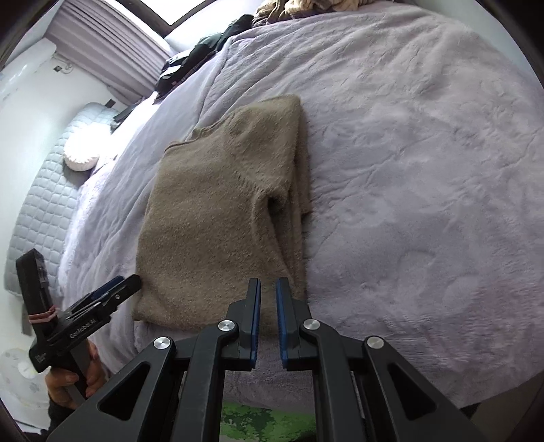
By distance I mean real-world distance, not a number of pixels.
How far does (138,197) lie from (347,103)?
399 mm

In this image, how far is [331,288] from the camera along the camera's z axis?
0.124m

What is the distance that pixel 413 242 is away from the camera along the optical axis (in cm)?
10.6

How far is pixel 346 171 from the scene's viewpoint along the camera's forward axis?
157 millimetres

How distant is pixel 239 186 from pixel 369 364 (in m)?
0.158

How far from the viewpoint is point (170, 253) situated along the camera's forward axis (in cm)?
19.0

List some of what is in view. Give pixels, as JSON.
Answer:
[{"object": "quilted headboard", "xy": [44, 203]}, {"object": "green mat", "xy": [251, 422]}]

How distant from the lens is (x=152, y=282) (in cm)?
19.0

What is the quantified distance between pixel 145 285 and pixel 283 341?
18.5 centimetres

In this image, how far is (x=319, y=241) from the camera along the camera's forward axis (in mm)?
146

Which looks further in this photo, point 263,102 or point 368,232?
point 263,102

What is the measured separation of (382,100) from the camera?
163mm

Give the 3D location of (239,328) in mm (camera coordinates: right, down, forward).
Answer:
(-11, 39, 79)

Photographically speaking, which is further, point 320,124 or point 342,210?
point 320,124

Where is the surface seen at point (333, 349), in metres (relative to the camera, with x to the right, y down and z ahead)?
(0.023, 0.041, 0.063)

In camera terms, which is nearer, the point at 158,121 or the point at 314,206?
the point at 314,206

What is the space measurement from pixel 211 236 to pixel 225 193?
41mm

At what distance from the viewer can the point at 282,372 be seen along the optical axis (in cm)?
11.5
